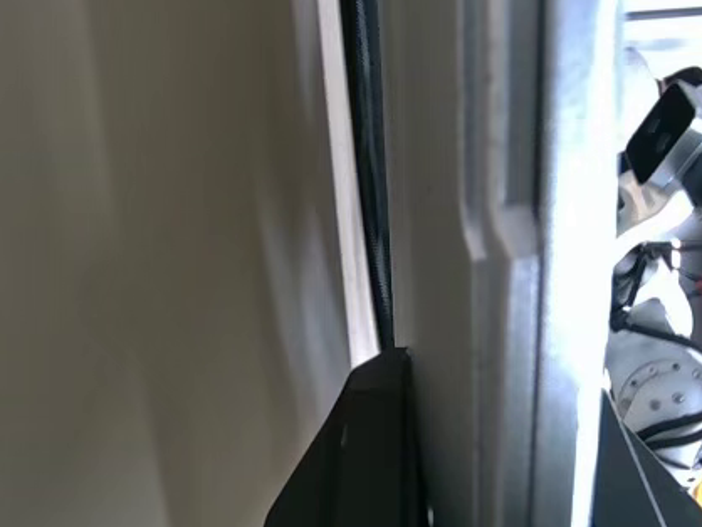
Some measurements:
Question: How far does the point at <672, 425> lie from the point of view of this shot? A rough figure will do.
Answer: 32cm.

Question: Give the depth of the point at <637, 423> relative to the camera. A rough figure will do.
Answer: 32cm.

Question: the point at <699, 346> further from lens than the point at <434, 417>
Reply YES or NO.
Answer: YES.

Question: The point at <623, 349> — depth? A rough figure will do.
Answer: 32cm.

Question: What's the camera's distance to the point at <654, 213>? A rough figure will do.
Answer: 29cm.

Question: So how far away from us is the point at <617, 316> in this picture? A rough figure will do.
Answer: 31cm.

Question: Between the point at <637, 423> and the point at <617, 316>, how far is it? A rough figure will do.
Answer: 6cm.

